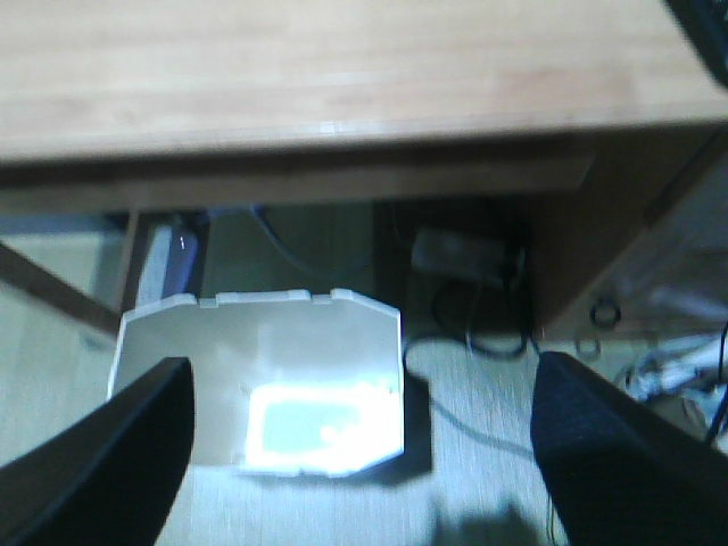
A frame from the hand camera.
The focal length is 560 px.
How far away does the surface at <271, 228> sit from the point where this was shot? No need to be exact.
Estimated at 1183 mm.
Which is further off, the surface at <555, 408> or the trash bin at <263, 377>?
The trash bin at <263, 377>.
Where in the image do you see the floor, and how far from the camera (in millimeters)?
<478, 456>, 975 mm
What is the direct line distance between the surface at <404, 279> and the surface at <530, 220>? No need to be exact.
262 mm or so.
